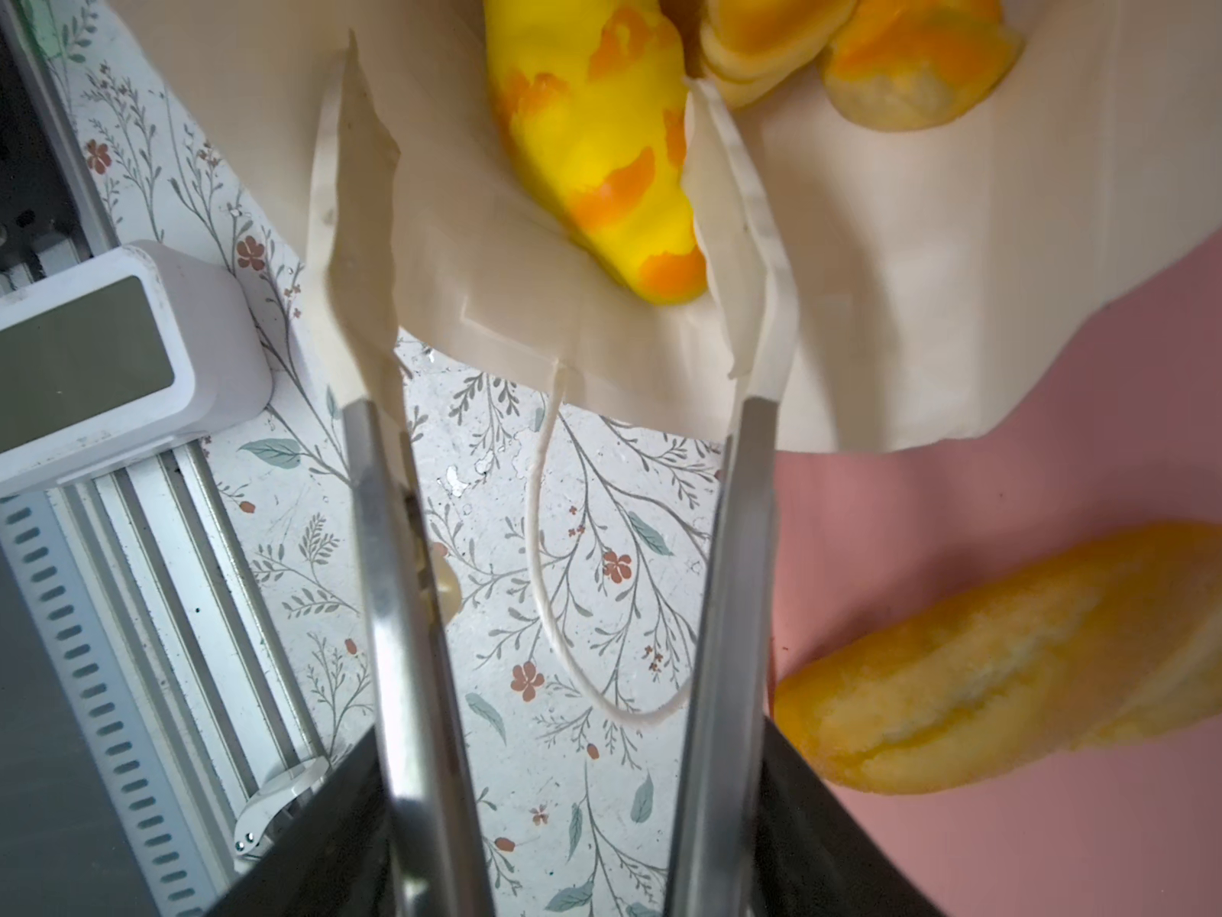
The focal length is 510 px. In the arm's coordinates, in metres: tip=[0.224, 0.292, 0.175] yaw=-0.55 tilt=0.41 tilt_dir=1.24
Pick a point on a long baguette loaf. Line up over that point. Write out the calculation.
Long baguette loaf: at (1123, 638)
Spot straight below the gripper: (601, 532)
Offset right in the picture ≈ 0.192 m
Offset up in the picture ≈ -0.023 m
Picture right, in the arm's axes = (cos(yaw), sin(yaw)) = (cos(-0.55), sin(-0.55)) = (0.853, -0.523)
Picture up, in the arm's axes = (-sin(yaw), cos(yaw)) = (0.523, 0.853)
Move = offset right × picture right + offset up × picture up = 0.192 × (0.853, -0.523) + (-0.023) × (0.523, 0.853) = (0.152, -0.120) m
New position = tip + move = (0.224, 0.292) + (0.152, -0.120) = (0.376, 0.172) m
Distance to move = √(0.152² + (-0.120)²) = 0.194 m
Lined up before the move (within 0.02 m)? 0.194 ≥ 0.02, so no
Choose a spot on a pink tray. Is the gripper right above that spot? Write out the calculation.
Pink tray: at (1163, 425)
Spot straight below the gripper: (601, 532)
Offset right in the picture ≈ 0.244 m
Offset up in the picture ≈ 0.049 m
Picture right, in the arm's axes = (cos(yaw), sin(yaw)) = (cos(-0.55), sin(-0.55)) = (0.853, -0.523)
Picture up, in the arm's axes = (-sin(yaw), cos(yaw)) = (0.523, 0.853)
Move = offset right × picture right + offset up × picture up = 0.244 × (0.853, -0.523) + 0.049 × (0.523, 0.853) = (0.234, -0.086) m
New position = tip + move = (0.224, 0.292) + (0.234, -0.086) = (0.458, 0.206) m
Distance to move = √(0.234² + (-0.086)²) = 0.249 m
Lined up (within 0.02 m)? 0.249 ≥ 0.02, so no
